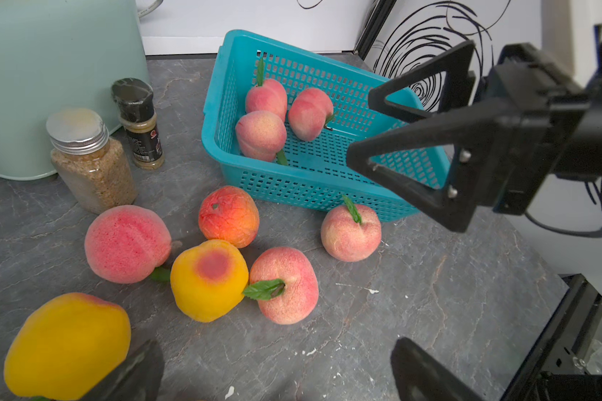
planar fingertip move to the spice jar seen at [87, 156] (cm; positive means right and up) = [-17.2, +3.1]
the spice jar seen at [87, 156] distance along gripper axis (cm) = 15.6
